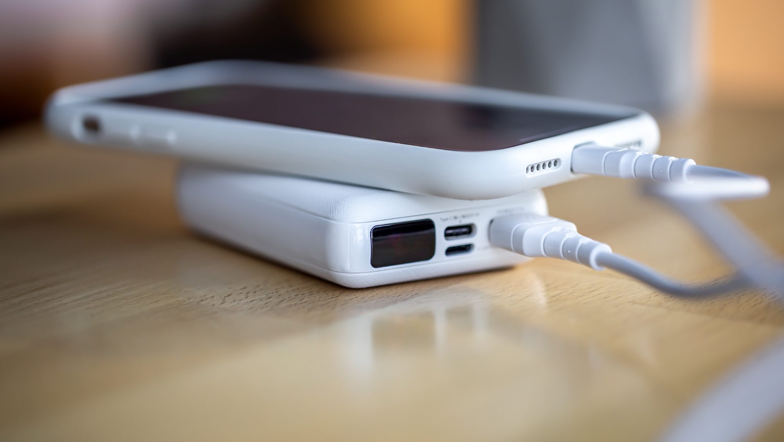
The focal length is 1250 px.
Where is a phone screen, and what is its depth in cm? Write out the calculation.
Location: (378, 116)
Edges: (116, 100), (629, 116)
Size in the image = sqrt((629 - 116)^2 + (116 - 100)^2) = 513 px
Physical size: about 14.7 cm
Depth = focal length * physical size / size in the image = 1250 * 14.7 / 513 = 35.8 cm
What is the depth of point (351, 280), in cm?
30.7
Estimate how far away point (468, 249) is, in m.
0.316
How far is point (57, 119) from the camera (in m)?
0.392
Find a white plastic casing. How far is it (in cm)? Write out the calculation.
Location: (333, 146)
Edges: (46, 113), (653, 150)
Size in the image = sqrt((653 - 46)^2 + (150 - 113)^2) = 608 px
Physical size: about 16.4 cm
Depth = focal length * physical size / size in the image = 1250 * 16.4 / 608 = 33.7 cm
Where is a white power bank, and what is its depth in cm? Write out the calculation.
Location: (346, 226)
Edges: (180, 204), (525, 258)
Size in the image = sqrt((525 - 180)^2 + (258 - 204)^2) = 349 px
Physical size: about 8.8 cm
Depth = focal length * physical size / size in the image = 1250 * 8.8 / 349 = 31.5 cm
